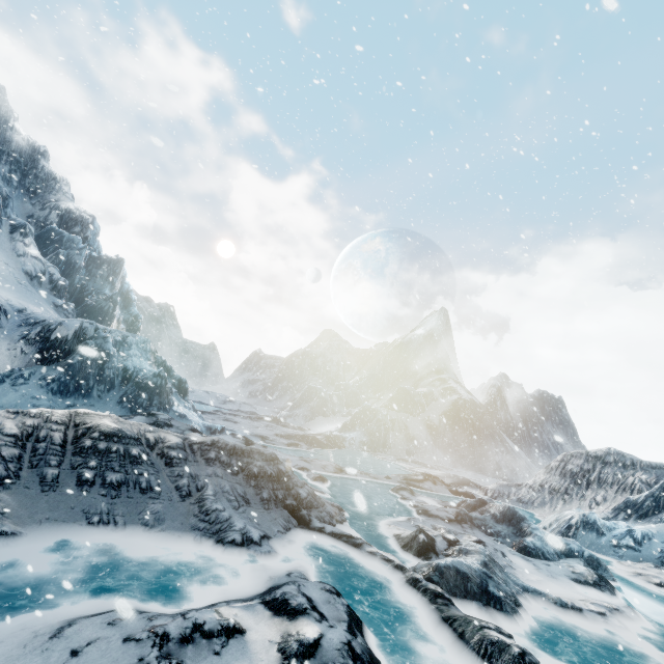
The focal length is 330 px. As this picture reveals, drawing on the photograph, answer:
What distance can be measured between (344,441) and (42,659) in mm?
38066

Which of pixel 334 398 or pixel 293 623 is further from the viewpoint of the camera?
pixel 334 398

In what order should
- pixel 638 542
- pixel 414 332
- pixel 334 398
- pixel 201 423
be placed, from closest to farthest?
pixel 638 542 → pixel 201 423 → pixel 334 398 → pixel 414 332

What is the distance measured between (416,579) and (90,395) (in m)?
18.3

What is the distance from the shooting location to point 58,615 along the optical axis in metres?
3.91

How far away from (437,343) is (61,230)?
207 ft

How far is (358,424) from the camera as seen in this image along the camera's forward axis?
44.2 metres

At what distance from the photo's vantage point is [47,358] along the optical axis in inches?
694

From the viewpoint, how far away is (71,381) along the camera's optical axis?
57.0 feet

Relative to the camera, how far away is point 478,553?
328 inches

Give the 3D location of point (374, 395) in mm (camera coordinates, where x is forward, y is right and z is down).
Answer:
(64000, 8100, 12300)

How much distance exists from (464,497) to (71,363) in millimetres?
23968

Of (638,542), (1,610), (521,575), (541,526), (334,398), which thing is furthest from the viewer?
(334,398)

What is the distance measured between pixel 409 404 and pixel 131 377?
39756mm

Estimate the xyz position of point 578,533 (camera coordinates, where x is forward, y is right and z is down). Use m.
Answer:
(14.52, 10.78, 8.83)

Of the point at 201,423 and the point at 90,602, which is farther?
the point at 201,423

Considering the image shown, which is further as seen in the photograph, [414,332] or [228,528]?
[414,332]

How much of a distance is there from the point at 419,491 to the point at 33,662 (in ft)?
63.5

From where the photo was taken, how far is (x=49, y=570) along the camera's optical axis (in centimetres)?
489

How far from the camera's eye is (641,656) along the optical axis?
6348mm

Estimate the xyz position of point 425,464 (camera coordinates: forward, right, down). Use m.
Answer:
(35.06, 9.92, 13.97)

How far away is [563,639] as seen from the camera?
649cm

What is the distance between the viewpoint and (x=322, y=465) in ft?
60.9
